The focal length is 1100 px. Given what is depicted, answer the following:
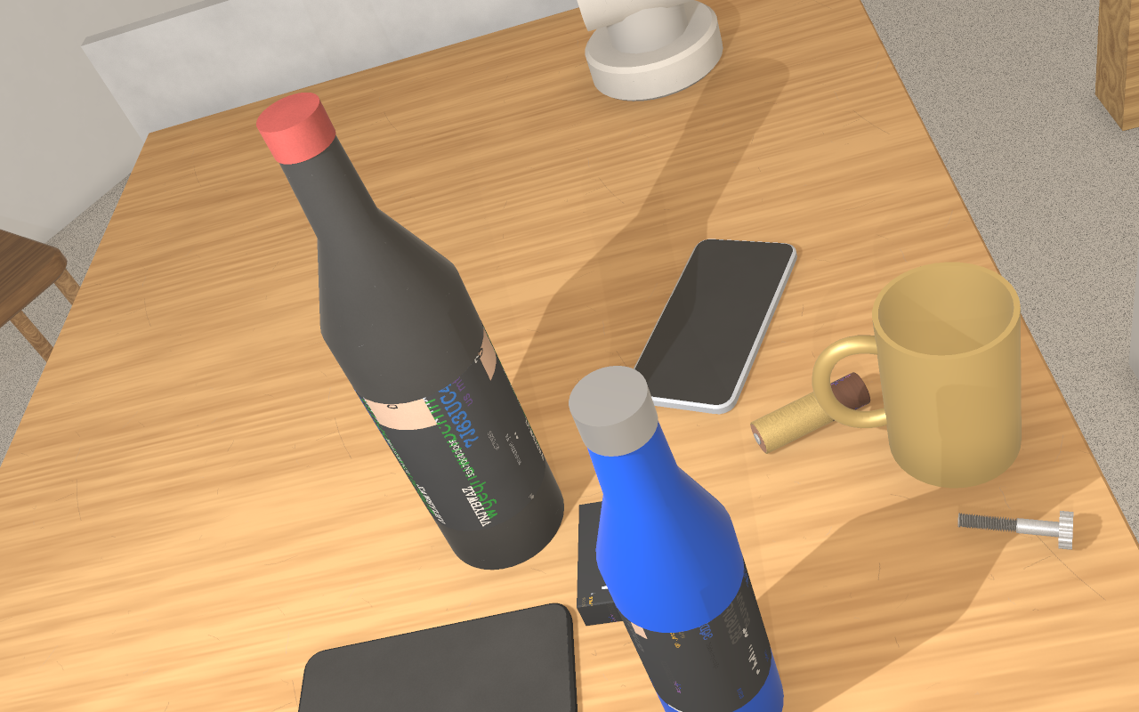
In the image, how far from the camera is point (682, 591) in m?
0.442

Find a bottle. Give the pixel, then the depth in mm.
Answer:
(672, 558), 436 mm

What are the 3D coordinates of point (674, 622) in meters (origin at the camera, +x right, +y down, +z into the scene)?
(0.043, 0.110, 0.455)

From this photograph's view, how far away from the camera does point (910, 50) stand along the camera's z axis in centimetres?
226.5

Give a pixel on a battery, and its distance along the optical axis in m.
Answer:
[806,414], 0.649 m

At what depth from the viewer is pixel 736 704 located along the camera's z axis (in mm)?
506

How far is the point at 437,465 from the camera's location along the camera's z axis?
0.591m

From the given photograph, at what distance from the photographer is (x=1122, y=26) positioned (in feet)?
5.894

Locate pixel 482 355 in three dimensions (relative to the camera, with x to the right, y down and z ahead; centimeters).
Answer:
(-4.5, 0.0, 57.2)

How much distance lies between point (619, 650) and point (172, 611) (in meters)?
0.305

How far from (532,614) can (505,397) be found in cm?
12.5

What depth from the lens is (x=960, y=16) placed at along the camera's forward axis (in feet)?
7.547

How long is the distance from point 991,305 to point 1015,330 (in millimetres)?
43

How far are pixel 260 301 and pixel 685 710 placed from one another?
22.20 inches

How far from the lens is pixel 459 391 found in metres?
0.563

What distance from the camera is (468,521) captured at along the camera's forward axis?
62.5cm

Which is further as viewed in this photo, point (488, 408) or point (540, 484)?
point (540, 484)

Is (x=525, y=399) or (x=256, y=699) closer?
(x=256, y=699)

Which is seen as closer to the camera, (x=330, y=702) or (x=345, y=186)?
(x=345, y=186)
